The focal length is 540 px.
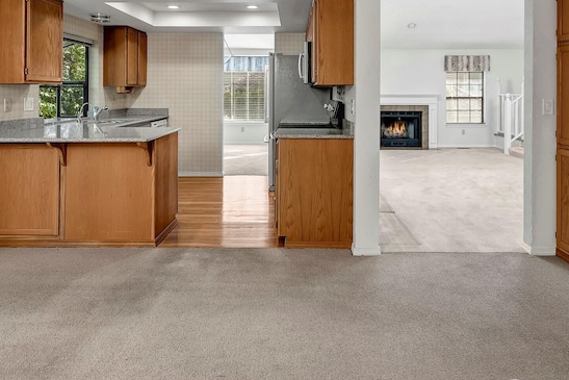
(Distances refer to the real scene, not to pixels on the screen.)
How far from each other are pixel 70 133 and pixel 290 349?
2.84 m

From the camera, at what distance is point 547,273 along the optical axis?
3609 mm

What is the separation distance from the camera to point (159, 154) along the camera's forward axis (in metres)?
4.37

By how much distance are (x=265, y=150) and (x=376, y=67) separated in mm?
8746

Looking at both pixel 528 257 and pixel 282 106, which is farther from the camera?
pixel 282 106

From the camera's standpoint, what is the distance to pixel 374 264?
3.81 meters

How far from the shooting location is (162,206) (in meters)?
4.52

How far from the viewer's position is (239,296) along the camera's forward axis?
3.12m

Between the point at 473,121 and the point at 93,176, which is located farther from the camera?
the point at 473,121

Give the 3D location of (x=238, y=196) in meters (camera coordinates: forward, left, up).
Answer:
(6.65, 0.57, -0.08)

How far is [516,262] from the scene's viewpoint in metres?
3.86

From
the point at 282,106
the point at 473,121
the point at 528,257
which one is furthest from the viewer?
the point at 473,121

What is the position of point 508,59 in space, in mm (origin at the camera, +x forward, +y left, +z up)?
(12762, -5253, 3059)

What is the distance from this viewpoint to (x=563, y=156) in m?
3.94

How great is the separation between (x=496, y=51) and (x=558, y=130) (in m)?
9.67

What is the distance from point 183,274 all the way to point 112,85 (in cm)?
433

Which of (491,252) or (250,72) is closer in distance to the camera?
(491,252)

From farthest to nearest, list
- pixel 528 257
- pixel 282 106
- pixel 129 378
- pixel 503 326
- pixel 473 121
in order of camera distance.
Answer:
pixel 473 121, pixel 282 106, pixel 528 257, pixel 503 326, pixel 129 378

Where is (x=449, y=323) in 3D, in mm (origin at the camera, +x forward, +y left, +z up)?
(2730, -827, -666)

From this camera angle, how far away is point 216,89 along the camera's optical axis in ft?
26.6

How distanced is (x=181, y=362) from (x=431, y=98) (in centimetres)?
1158

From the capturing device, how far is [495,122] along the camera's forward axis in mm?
12886

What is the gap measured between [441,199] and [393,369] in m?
4.50
